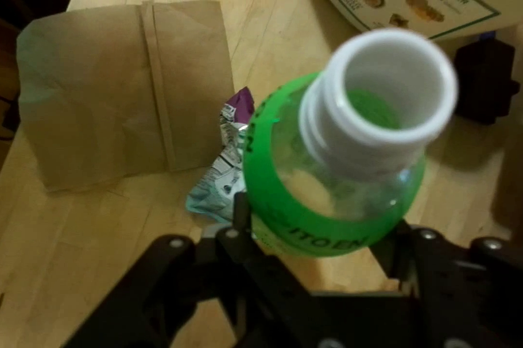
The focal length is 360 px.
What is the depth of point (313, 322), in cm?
7.5
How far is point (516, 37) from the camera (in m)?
0.478
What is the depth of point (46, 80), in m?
0.322
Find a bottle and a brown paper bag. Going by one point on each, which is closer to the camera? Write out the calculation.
Bottle: at (345, 127), depth ~ 7.9 cm
Brown paper bag: at (125, 70), depth ~ 33.9 cm
Depths: 7.9 < 33.9
Closer to the camera: bottle
